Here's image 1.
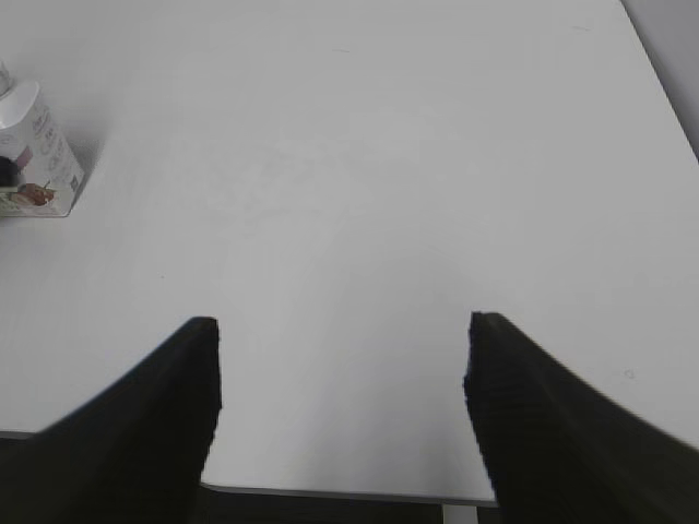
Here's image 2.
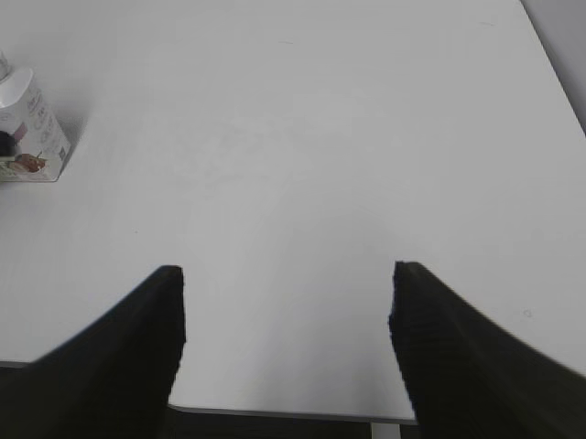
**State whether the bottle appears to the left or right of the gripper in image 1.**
left

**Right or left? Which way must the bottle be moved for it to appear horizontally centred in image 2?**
right

